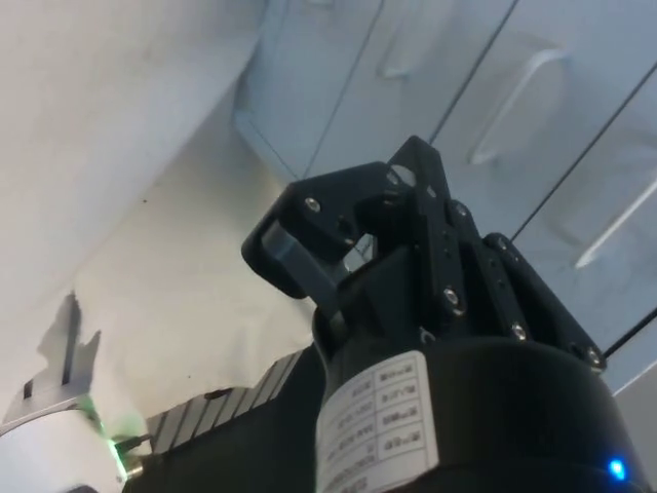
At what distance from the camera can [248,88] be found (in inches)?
19.30

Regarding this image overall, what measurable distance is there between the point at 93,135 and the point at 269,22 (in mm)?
149

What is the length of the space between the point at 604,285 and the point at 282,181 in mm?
256

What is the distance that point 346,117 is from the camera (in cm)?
41.8

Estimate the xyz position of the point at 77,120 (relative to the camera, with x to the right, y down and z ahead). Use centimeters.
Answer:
(-17.2, -9.3, 42.7)

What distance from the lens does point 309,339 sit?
1.03 m

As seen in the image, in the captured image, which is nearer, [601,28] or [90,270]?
[601,28]

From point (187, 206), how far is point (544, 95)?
0.35 metres

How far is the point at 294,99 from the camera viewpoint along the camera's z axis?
45.4 centimetres

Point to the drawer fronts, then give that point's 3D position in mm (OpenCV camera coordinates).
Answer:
[575, 123], at (117, -64, 302)

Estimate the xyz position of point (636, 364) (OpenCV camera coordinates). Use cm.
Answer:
(14.9, 5.2, 30.6)

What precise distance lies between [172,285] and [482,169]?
0.41m

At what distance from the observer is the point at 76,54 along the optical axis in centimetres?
39.2

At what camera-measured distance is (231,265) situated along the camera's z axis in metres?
0.69

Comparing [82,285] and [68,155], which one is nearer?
[68,155]

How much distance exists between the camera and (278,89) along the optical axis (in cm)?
46.4

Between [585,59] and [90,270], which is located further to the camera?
[90,270]

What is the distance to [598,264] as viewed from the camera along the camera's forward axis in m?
0.31
